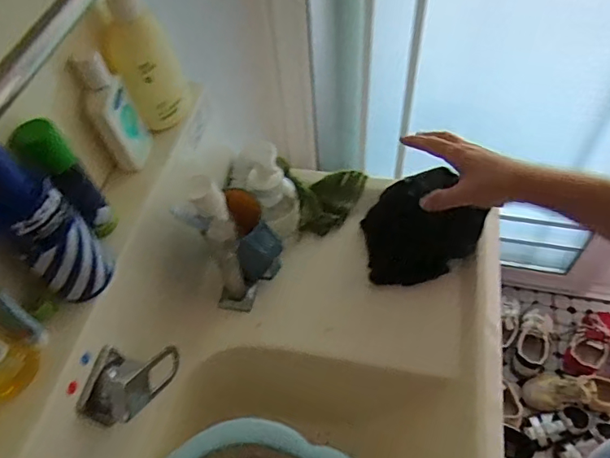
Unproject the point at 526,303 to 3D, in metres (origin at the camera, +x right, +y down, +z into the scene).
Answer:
(0.672, 0.227, 1.513)

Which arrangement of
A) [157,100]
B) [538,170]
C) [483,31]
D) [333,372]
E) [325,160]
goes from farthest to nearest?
1. [325,160]
2. [483,31]
3. [333,372]
4. [157,100]
5. [538,170]

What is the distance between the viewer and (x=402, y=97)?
1.152 meters

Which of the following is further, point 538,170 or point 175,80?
point 175,80

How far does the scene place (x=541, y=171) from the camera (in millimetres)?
459

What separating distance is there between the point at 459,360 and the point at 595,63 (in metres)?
0.781

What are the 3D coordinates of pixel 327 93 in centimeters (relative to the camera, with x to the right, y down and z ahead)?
(5.2, -31.3, 115.2)

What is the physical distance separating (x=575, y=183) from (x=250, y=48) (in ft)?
2.616

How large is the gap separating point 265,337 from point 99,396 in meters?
0.204

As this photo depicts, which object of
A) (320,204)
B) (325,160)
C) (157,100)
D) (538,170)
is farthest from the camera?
(325,160)

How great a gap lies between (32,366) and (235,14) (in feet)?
2.665

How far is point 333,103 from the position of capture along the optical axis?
117.1 cm

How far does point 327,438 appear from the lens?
629 millimetres

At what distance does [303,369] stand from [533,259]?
1.081m

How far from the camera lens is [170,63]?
1.779ft

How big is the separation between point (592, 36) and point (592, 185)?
0.703 m

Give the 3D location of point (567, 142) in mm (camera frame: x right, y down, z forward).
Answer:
(617, -203, 1172)

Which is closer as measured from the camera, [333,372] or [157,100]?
[157,100]

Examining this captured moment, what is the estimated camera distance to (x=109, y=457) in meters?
0.622

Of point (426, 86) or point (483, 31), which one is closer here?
point (483, 31)

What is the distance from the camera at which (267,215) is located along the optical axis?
0.630 metres

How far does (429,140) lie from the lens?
526mm

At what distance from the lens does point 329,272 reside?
0.639m
